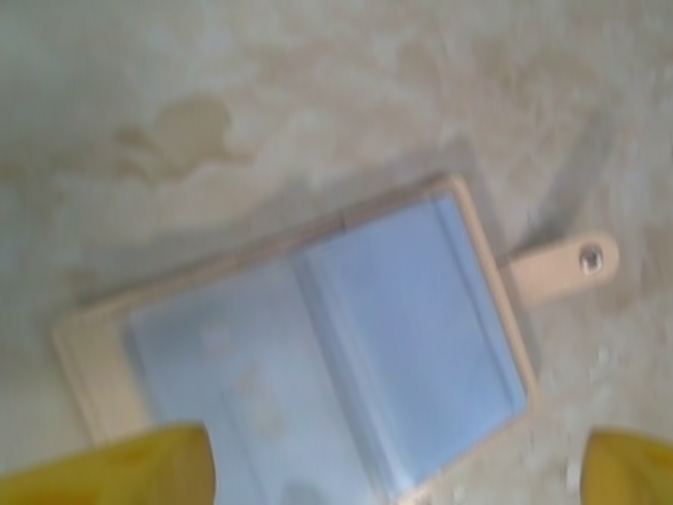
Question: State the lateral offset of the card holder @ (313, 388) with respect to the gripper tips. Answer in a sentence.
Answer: My estimate is 1.1 inches left.

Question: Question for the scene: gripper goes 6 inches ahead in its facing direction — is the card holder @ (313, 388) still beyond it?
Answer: no

